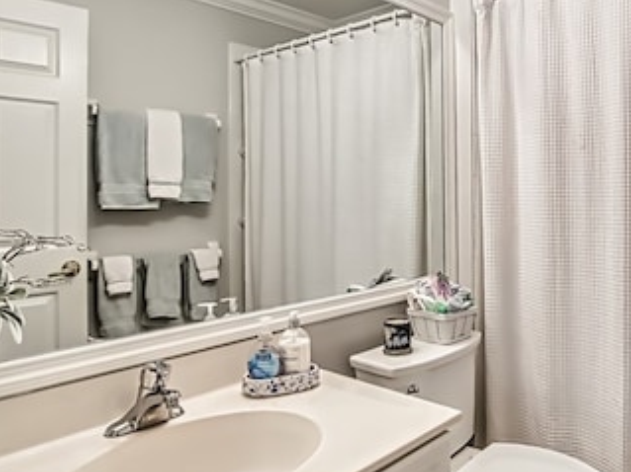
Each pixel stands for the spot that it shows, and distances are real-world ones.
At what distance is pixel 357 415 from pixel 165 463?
377mm

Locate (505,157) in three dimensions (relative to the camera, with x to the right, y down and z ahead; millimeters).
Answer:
(687, -286, 1810)

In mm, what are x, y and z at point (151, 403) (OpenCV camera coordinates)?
(-305, 329, 1194)

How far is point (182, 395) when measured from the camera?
4.36 ft

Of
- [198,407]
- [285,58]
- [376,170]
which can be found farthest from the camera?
[376,170]

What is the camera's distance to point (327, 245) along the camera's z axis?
5.63ft

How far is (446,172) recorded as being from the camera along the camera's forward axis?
1950 mm

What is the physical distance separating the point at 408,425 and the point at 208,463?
0.43 m

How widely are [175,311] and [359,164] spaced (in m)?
0.76

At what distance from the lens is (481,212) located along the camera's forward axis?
191 cm

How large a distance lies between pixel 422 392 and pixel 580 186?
0.83 metres

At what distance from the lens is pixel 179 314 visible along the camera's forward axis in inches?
53.8

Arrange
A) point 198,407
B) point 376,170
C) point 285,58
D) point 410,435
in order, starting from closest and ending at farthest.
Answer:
1. point 410,435
2. point 198,407
3. point 285,58
4. point 376,170

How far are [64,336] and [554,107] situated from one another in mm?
1497

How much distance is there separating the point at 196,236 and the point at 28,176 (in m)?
0.38

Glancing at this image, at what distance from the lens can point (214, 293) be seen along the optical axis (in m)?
1.44

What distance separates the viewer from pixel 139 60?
1310 millimetres

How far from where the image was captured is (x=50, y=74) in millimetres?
1202

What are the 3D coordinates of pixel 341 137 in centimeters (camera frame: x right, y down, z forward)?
(10, -33, 177)

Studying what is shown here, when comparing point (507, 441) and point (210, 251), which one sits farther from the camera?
point (507, 441)

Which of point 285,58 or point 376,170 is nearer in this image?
point 285,58

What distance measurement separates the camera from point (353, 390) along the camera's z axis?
1.31 meters

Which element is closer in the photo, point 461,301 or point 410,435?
point 410,435
